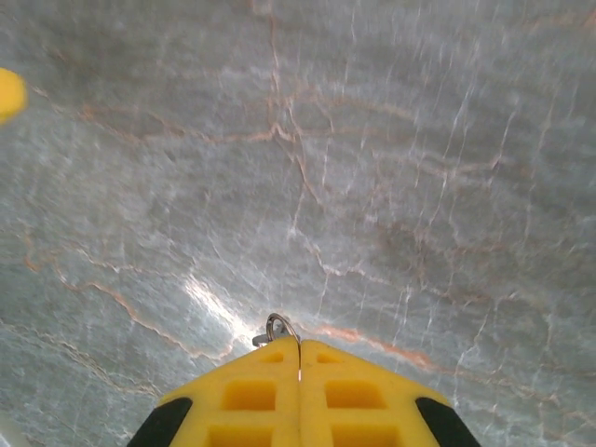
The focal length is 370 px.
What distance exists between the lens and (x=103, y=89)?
0.219 meters

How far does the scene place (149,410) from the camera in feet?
0.659

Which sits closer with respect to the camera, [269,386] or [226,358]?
[269,386]

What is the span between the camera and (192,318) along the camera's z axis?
0.644 ft

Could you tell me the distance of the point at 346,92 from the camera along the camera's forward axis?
180mm

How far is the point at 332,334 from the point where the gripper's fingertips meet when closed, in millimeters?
86

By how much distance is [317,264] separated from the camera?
7.07 inches

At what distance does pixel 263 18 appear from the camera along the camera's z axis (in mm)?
194

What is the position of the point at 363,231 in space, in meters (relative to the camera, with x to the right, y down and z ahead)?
(0.030, 0.005, 0.175)

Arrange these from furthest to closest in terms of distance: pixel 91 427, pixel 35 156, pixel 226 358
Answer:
pixel 35 156 → pixel 91 427 → pixel 226 358

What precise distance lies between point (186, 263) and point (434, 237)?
0.422 ft

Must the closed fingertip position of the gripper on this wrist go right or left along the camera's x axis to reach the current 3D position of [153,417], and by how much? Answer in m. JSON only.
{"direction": "left", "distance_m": 0.025}

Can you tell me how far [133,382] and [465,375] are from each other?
17.5 cm

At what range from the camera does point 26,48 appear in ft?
0.779

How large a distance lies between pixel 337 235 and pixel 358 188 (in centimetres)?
2.5

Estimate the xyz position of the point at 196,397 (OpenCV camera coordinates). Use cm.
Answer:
(-1.9, 3.2, 6.5)

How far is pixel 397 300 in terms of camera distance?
0.554 feet

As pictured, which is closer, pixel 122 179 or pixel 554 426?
pixel 554 426

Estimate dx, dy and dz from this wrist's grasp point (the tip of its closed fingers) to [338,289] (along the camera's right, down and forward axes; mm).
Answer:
(17, -2, 83)

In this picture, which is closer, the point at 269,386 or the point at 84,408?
the point at 269,386

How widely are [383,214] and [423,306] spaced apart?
46mm

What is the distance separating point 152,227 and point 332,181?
0.347ft

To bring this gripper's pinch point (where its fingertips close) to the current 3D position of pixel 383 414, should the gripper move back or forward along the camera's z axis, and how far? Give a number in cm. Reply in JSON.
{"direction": "back", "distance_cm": 3.4}

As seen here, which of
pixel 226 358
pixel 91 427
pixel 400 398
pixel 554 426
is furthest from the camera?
pixel 91 427

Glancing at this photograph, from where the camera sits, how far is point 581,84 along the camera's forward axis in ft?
0.503

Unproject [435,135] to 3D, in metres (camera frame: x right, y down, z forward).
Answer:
(0.062, -0.039, 0.168)

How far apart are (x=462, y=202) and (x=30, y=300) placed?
0.846 ft
